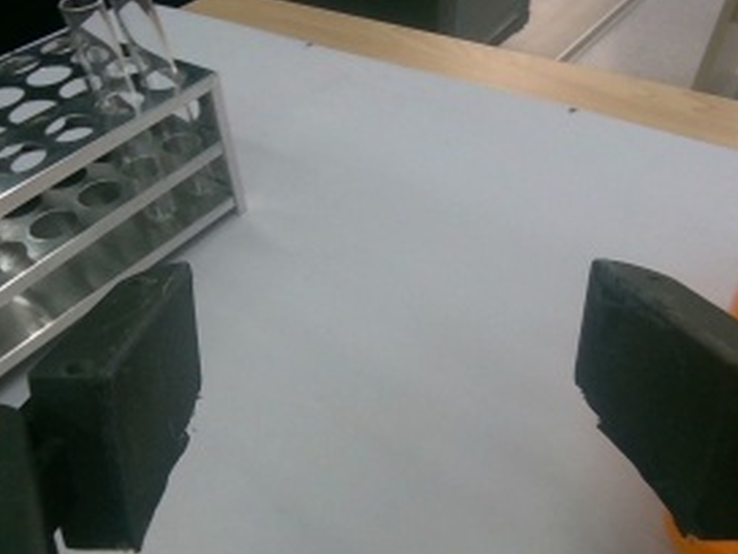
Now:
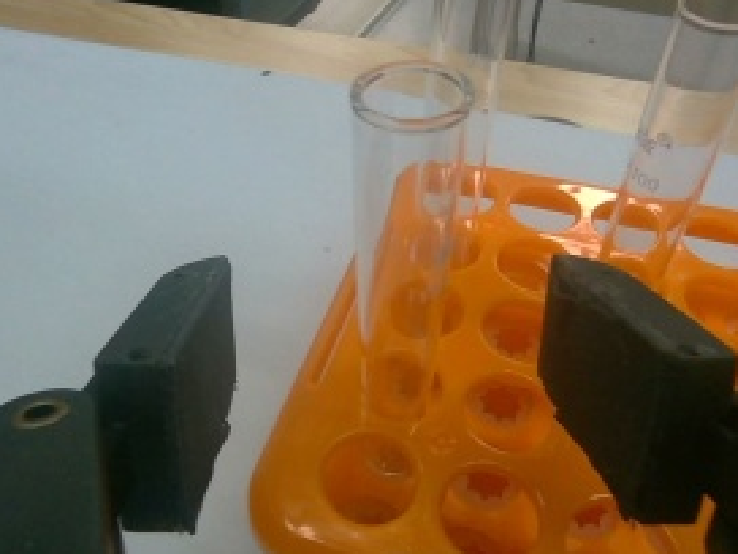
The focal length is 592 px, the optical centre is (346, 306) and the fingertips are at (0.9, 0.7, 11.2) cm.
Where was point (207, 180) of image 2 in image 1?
[534, 202]
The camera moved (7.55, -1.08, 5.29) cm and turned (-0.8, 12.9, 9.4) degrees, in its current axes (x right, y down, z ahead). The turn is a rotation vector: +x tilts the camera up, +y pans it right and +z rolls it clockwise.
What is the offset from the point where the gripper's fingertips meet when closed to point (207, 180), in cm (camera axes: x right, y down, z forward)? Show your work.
In image 1: (534, 202)
Lens distortion: small
Without the rotation = (534, 202) rotated by (0.8, -12.9, -9.4) degrees = (377, 180)
Shift in x = 377 - 207 = 170 px
Pixels from centre = 377 - 346 = 31 px
Depth = (focal length × move right - pixels from centre × move ahead) / shift = (592 × 7.55 - 31 × 5.29) / 170 = (4469.6 - 163.99) / 170 = 4305.61 / 170 = 25.3 cm
Right of the camera = (x - centre x) × depth / focal length = (207 - 346) × 25.3 / 592 = -5.9 cm
Down from the camera = (y - centre y) × depth / focal length = (180 - 306) × 25.3 / 592 = -5.4 cm
Offset = (right, down, depth) - fingertips = (-5.9, -5.4, 25.3) - (0.9, 0.7, 11.2) = (-6.8, -6.1, 14.1) cm
If I closed now, would that point be between the fingertips? no
